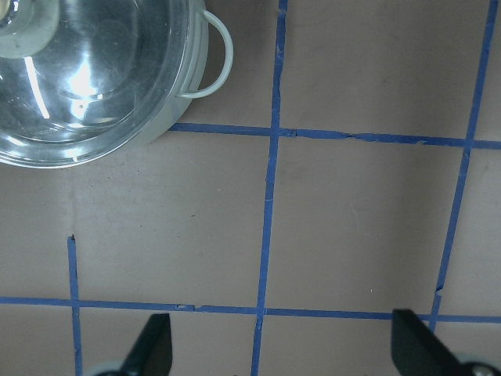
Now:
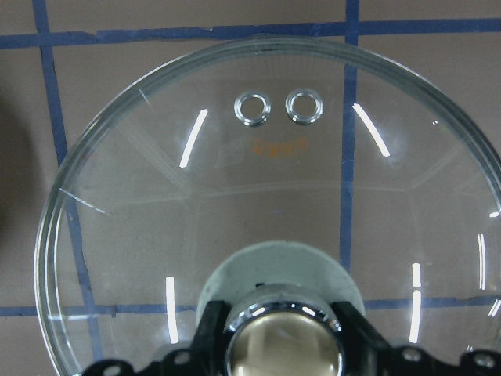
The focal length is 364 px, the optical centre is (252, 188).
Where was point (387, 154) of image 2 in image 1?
out of view
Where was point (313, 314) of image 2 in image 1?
moved
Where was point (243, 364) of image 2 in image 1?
moved
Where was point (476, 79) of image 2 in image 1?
out of view
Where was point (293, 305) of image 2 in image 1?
moved
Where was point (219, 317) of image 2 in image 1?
moved
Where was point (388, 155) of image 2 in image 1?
out of view
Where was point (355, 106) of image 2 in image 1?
out of view
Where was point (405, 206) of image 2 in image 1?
out of view
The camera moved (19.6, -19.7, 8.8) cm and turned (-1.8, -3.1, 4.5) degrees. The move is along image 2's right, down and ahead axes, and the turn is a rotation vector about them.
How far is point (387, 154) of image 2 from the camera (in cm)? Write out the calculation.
In image 1: out of view, so can't triangulate
Depth ≈ 30.2 cm
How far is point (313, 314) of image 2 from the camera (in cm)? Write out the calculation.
In image 1: it moved, so can't triangulate
Depth ≈ 13.2 cm
